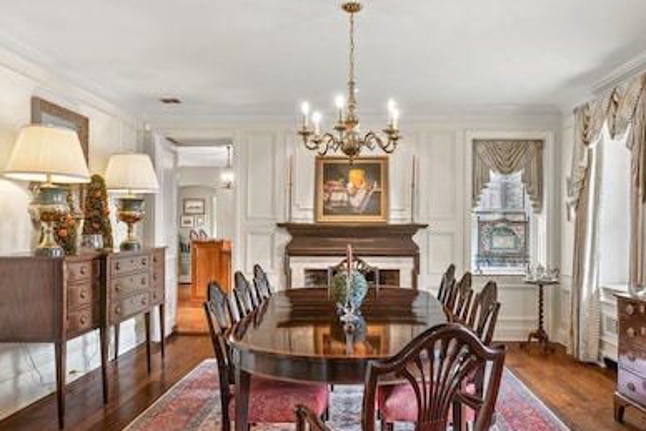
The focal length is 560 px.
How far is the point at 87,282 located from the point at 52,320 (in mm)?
412

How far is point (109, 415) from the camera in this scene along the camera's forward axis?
12.0 feet

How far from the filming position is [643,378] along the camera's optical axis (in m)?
3.14

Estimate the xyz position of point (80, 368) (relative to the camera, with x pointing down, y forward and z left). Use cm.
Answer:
(124, 462, 194)

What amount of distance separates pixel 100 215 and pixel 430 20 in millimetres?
3018

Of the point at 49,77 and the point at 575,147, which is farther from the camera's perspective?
the point at 575,147

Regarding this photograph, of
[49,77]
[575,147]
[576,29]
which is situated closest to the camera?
[576,29]

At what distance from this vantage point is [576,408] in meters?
3.61

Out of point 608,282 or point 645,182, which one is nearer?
point 645,182

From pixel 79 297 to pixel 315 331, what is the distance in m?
1.88

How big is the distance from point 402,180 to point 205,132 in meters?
2.16

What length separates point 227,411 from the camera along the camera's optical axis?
8.41 feet

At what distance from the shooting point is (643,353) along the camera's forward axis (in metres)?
3.15

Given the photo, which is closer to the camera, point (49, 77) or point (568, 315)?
point (49, 77)

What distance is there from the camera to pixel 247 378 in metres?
2.32

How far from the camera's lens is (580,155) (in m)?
5.04

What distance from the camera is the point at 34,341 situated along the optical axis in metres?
3.39

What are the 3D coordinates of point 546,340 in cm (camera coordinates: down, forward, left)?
(122, 530, -219)

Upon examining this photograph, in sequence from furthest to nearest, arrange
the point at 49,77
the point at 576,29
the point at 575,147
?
the point at 575,147
the point at 49,77
the point at 576,29

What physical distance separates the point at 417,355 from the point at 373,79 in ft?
11.9

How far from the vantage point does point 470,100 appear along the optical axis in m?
5.45

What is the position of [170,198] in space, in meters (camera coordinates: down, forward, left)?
(-0.18, 6.34, 1.67)

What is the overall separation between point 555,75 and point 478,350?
372 cm
